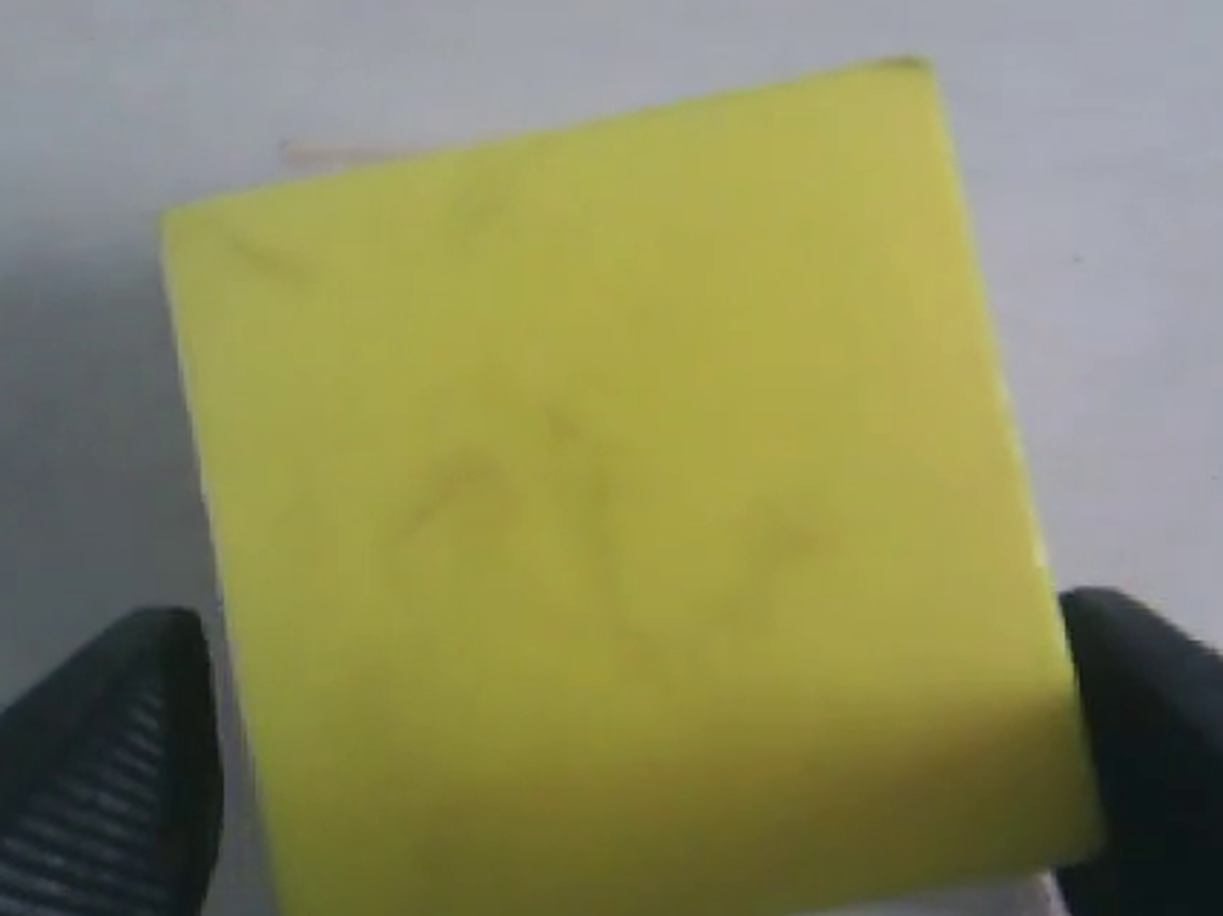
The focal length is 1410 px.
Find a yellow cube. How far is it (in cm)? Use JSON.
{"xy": [644, 621], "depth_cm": 10.1}
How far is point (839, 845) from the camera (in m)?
0.099
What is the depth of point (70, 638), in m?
0.249
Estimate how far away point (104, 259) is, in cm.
25.3
